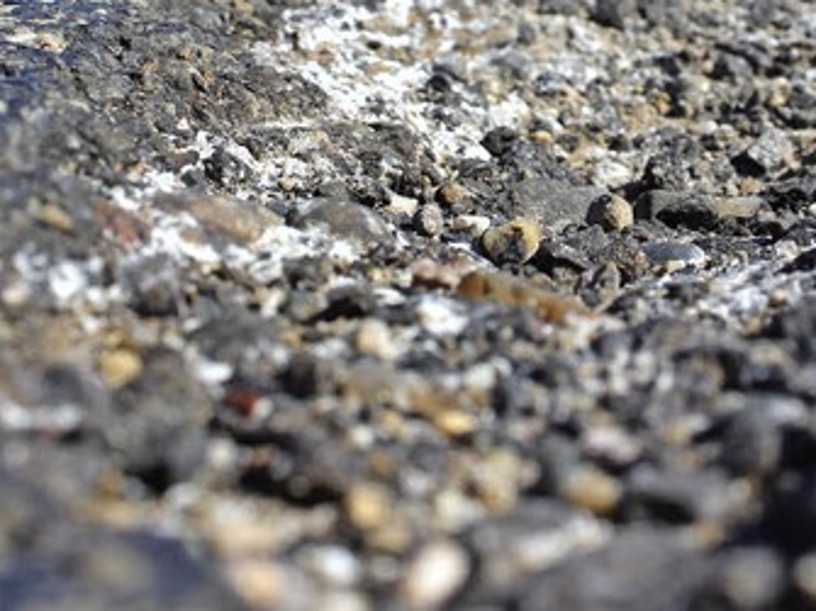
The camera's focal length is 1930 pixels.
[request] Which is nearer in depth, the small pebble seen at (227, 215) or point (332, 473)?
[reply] point (332, 473)
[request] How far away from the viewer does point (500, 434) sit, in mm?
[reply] 318
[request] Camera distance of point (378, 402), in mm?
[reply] 324
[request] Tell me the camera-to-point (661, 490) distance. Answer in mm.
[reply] 298
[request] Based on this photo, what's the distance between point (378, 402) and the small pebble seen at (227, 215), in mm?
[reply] 74
